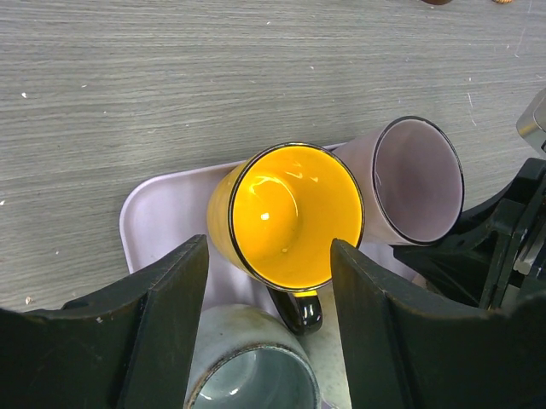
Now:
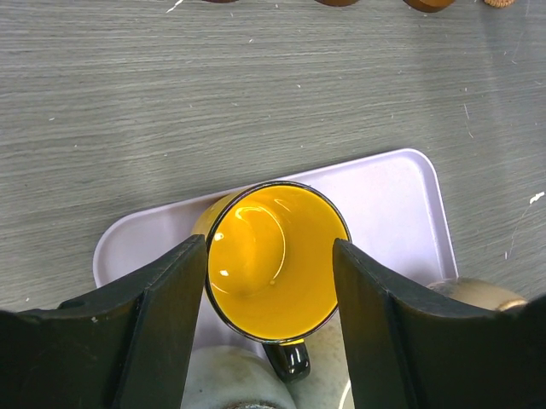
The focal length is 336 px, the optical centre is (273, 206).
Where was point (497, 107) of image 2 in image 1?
[500, 98]
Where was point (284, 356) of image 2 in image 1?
[297, 310]
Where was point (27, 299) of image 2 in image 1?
[57, 252]
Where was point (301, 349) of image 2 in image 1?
[314, 303]
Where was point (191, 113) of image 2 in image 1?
[212, 88]
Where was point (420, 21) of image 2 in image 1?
[427, 13]
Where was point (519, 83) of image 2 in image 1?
[521, 75]
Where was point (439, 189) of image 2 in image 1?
hidden
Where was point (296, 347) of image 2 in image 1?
[309, 300]
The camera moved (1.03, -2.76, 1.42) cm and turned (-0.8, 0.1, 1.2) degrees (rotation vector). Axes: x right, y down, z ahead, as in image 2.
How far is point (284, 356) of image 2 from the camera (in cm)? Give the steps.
Same point in image 1: (297, 310)
Lens distortion: small
With the camera's turn undone = (297, 310) rotated by (0.8, -0.1, -1.2) degrees = (298, 304)
Disparity in y = 304 - 356 = -52 px
Pixels from centre = 304 - 206 = 98 px
Depth = (focal length * move down - pixels from centre * move ahead) / disparity = (336 * (-2.76) - 98 * 1.42) / (-52) = (-927.36 - 139.16) / (-52) = -1066.52 / (-52) = 20.5 cm
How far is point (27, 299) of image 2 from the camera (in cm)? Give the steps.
Same point in image 1: (57, 252)
Lens distortion: small
With the camera's turn undone = (57, 252) rotated by (0.8, -0.1, -1.2) degrees = (58, 252)
Disparity in y = 252 - 299 = -47 px
Pixels from centre = 252 - 206 = 46 px
Depth = (focal length * move down - pixels from centre * move ahead) / disparity = (336 * (-2.76) - 46 * 1.42) / (-47) = (-927.36 - 65.32) / (-47) = -992.68 / (-47) = 21.1 cm
